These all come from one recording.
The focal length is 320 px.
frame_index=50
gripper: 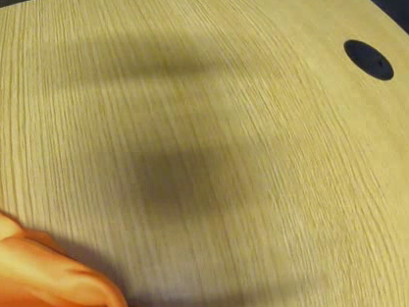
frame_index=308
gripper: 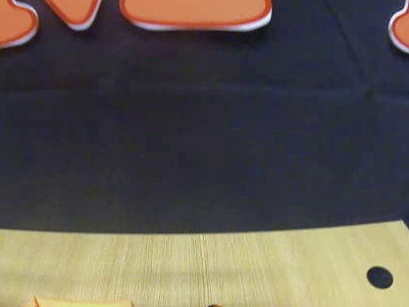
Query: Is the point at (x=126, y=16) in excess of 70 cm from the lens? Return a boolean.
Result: false
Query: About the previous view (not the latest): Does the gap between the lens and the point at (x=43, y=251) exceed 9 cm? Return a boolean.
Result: true
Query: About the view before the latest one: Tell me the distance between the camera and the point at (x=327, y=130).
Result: about 19.8 cm
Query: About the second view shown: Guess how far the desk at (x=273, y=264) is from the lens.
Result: about 46.4 cm
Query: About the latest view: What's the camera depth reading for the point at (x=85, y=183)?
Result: about 44.2 cm
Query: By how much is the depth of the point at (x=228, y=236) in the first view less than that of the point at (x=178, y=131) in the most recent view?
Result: 24.4 cm
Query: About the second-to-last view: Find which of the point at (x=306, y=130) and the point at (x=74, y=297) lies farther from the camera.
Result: the point at (x=306, y=130)
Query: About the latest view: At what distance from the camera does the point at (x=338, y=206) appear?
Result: about 49.9 cm
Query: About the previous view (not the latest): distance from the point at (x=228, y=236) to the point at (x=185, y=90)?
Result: about 10.2 cm
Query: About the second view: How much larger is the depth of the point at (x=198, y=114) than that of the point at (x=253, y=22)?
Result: about 7.5 cm
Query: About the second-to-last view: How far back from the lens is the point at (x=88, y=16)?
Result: about 22.1 cm
